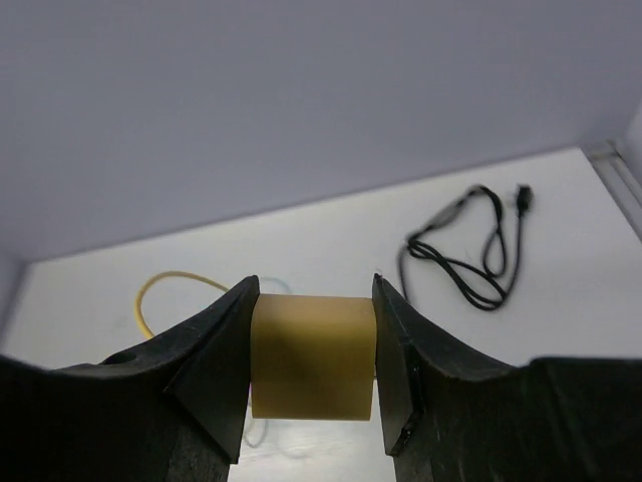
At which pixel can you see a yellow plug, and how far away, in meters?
(312, 373), 0.128 meters

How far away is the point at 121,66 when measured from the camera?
0.473m

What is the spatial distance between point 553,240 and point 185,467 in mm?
626

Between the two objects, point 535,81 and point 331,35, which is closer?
point 331,35

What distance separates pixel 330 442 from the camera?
1.659 feet

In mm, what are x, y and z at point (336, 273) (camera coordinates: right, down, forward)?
(12, 55, 626)

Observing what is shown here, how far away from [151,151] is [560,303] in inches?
24.75

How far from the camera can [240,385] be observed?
115 mm

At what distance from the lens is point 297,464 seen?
50.0 centimetres

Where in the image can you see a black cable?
(466, 252)

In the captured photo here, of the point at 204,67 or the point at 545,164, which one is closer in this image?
the point at 204,67

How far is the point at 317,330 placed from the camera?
0.125m

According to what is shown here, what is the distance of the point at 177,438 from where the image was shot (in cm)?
7.1

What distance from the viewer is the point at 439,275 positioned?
0.592m

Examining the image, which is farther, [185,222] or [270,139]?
[185,222]

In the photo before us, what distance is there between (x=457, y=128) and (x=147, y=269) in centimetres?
58.4

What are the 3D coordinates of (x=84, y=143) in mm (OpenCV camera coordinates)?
(-353, -138, 563)

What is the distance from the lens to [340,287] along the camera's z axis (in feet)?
2.014

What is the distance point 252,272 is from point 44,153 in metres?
0.352
